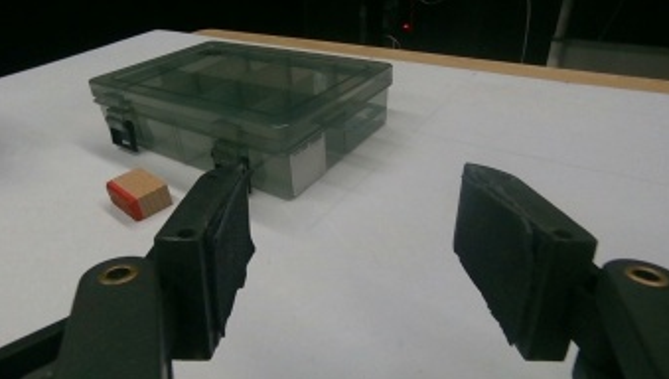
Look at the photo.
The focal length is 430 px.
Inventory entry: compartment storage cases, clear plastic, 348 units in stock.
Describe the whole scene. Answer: A white tabletop holds a translucent plastic organizer case with a small wooden block near it. Two black gripper fingers reach in from the bottom of the view, open and holding nothing. The background beyond the table is mostly dark.
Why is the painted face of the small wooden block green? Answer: The painted face of the block is actually red, not green.
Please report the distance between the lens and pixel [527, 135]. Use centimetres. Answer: Maybe 31.4cm.
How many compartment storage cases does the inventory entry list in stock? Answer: The entry lists 348 units in stock.
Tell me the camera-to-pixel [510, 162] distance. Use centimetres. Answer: Around 28.3cm.
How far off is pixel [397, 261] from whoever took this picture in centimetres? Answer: 21.2cm.
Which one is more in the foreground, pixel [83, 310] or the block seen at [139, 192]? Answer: Pixel [83, 310], it seems.
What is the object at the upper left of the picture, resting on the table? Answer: It is a see-through, grey-green plastic case with compartments inside and latches on the front.
